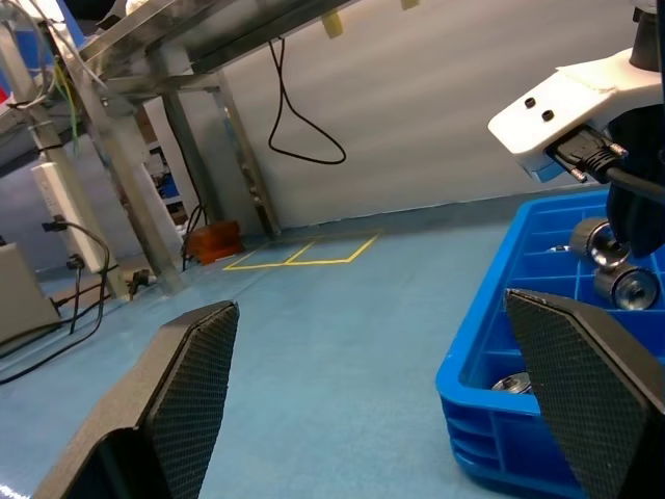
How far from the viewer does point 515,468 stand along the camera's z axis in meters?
0.201

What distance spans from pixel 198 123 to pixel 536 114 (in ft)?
3.113

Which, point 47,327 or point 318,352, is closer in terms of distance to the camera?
point 318,352

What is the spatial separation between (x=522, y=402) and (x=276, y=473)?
0.168 m

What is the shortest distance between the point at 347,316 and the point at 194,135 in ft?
2.497

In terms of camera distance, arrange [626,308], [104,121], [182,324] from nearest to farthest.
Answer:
1. [182,324]
2. [626,308]
3. [104,121]

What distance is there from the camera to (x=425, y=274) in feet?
1.677

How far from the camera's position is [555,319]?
8.4 cm

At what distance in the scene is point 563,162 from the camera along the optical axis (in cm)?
17.8

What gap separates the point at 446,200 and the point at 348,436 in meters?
0.588

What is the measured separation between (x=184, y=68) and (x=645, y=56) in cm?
86.5

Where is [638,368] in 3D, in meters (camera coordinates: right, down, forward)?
(0.050, 0.019, 0.066)

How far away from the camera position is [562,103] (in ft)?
0.608

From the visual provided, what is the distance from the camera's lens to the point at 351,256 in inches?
26.11

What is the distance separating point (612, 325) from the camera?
0.077 m

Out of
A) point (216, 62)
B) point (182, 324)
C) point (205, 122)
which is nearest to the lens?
point (182, 324)

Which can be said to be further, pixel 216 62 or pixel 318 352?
pixel 216 62

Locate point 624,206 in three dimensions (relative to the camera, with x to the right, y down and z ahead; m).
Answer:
(0.173, -0.027, 0.241)

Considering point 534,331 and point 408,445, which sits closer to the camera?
point 534,331

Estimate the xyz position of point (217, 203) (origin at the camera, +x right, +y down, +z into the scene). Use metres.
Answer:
(-0.300, -0.128, 1.065)

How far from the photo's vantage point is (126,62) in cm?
70.1

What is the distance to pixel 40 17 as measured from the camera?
652 mm

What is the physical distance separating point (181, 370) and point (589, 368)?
7.3 centimetres
